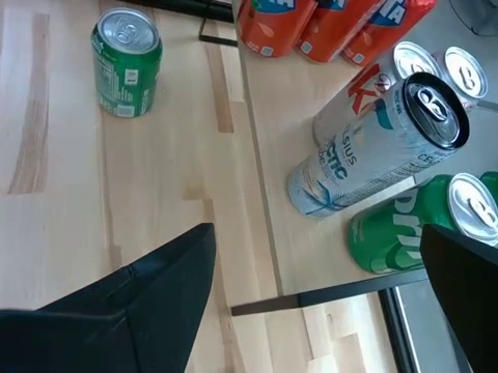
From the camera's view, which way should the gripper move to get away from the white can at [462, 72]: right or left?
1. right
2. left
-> 2
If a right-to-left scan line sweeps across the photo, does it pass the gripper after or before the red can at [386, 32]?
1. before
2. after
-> 2
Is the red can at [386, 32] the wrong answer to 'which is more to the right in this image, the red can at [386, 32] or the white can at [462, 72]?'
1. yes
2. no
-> 1
